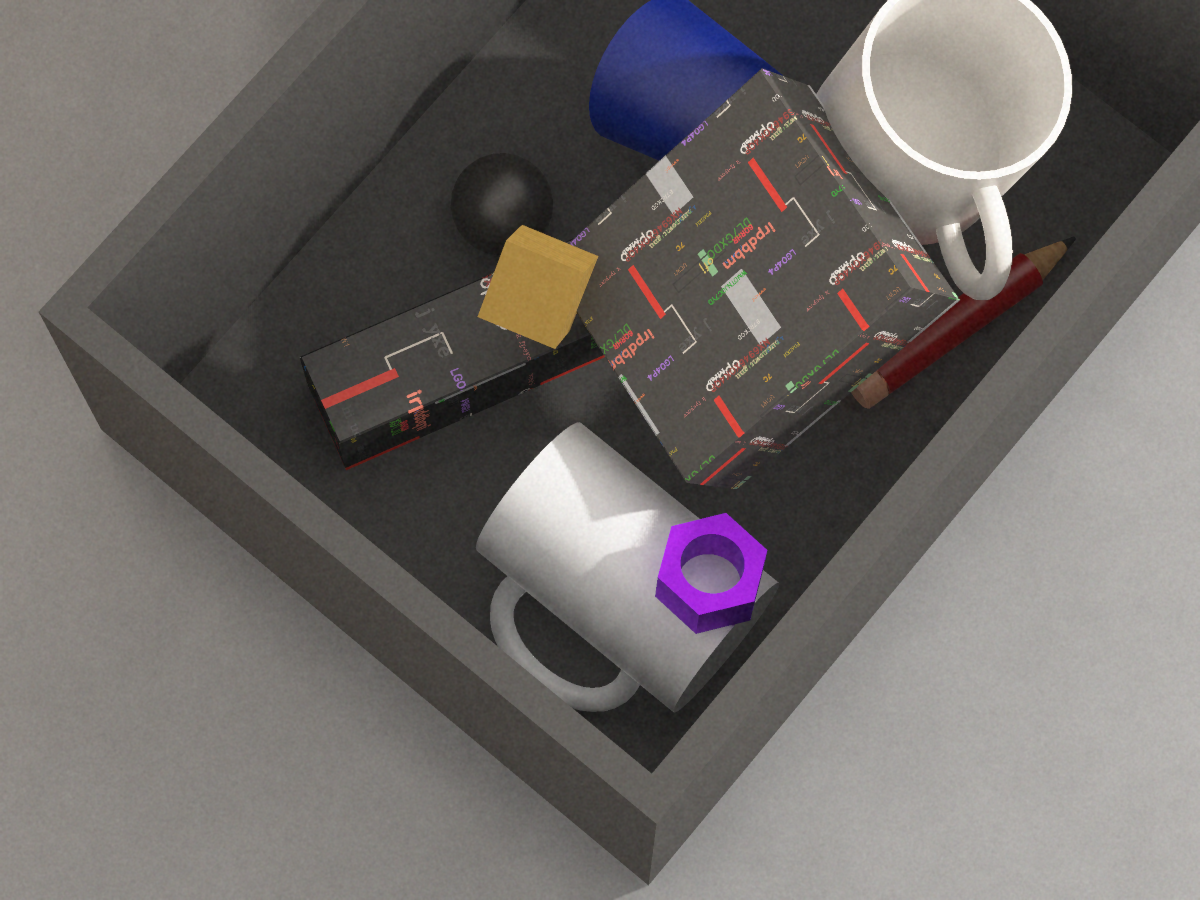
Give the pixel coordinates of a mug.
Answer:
(953,115)

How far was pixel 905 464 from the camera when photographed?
4.703 ft

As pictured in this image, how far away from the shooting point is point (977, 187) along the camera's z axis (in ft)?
4.288

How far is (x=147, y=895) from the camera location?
139.0 cm

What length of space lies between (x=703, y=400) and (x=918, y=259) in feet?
0.325

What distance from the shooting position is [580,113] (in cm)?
147.3

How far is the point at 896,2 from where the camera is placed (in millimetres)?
1308

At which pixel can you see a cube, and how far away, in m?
(537, 286), 1.324 m

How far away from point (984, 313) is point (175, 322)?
1.109 ft

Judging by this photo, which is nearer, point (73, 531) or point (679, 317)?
point (679, 317)

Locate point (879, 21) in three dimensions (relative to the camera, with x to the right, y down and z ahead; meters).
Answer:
(0.107, -0.164, 1.304)

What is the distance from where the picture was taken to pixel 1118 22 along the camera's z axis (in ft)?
4.590

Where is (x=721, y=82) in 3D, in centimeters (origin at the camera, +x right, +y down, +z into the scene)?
(4.9, -14.8, 137.7)

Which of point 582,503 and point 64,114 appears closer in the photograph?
point 582,503

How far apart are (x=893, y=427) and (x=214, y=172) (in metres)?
0.321

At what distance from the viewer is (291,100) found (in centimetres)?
131.1

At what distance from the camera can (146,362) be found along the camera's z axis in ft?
4.167

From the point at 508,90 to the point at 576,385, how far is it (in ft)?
0.446

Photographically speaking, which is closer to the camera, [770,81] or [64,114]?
[770,81]
